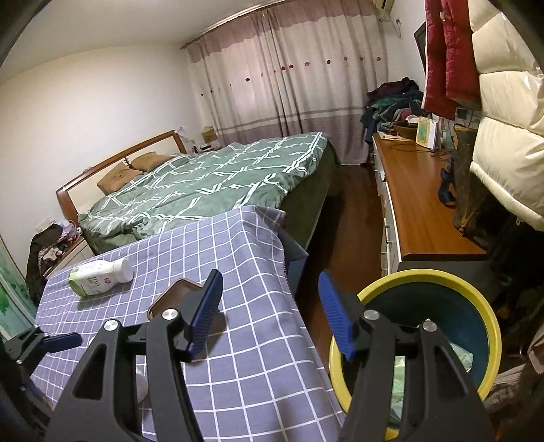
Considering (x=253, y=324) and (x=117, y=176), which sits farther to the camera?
(x=117, y=176)

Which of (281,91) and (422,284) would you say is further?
(281,91)

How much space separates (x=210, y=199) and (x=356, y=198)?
1.491 meters

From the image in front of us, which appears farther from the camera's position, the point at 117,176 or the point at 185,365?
the point at 117,176

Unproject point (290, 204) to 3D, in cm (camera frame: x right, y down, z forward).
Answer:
(9.6, -8.1, 97.2)

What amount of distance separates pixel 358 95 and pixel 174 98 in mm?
2665

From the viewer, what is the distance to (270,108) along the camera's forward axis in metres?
2.631

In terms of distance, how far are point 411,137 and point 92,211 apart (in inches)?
114.91

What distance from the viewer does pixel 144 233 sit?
0.898 metres

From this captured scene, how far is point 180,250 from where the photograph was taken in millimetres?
315

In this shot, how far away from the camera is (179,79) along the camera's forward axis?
8.483 feet

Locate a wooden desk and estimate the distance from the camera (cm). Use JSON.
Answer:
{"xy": [418, 204], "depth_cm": 58.3}

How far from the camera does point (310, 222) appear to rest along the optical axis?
1.201 meters

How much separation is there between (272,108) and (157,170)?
1.740m

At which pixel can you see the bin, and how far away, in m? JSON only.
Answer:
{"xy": [407, 275], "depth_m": 0.239}

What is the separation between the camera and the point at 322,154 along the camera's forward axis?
1534 millimetres

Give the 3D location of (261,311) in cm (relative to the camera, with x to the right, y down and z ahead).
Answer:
(-0.9, 9.1, 20.0)

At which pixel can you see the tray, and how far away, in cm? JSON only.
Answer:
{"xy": [177, 292], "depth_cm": 21.9}

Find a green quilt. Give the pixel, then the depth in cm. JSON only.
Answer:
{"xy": [211, 180], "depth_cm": 127.5}

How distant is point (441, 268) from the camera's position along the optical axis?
1.275ft

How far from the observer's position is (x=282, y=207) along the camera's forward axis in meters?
0.901
